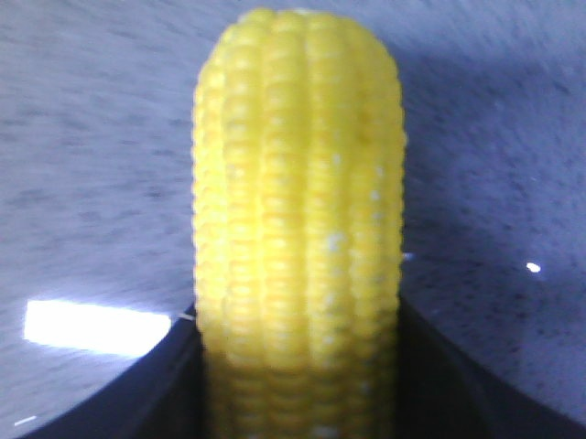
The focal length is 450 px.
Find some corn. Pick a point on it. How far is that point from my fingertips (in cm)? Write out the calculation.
Where the fingertips would meet: at (301, 332), depth: about 11.7 cm
Corn: at (298, 151), depth: about 8.4 cm
Forward = object depth - fingertip depth = 8.4 - 11.7 = -3.3 cm
Right of the fingertips: about -0.2 cm
Down from the fingertips: about -4.3 cm
Straight-line distance = sqrt(forward^2 + right^2 + down^2) = sqrt((-3.3)^2 + (-0.2)^2 + (-4.3)^2) = 5.4 cm
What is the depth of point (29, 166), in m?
0.168
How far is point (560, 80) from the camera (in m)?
0.168
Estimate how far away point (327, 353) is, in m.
0.086
